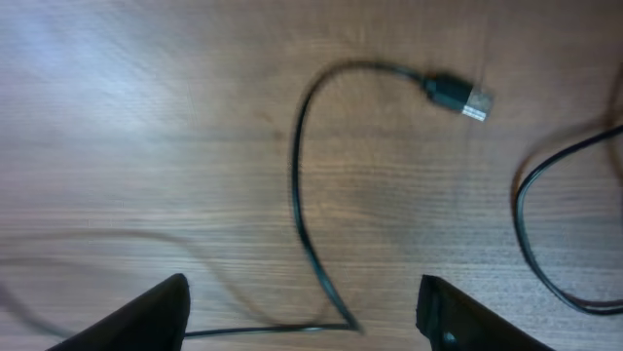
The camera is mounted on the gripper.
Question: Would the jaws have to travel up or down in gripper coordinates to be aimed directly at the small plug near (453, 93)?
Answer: up

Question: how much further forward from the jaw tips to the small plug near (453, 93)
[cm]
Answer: about 8.7 cm

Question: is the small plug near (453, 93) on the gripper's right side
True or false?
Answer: true

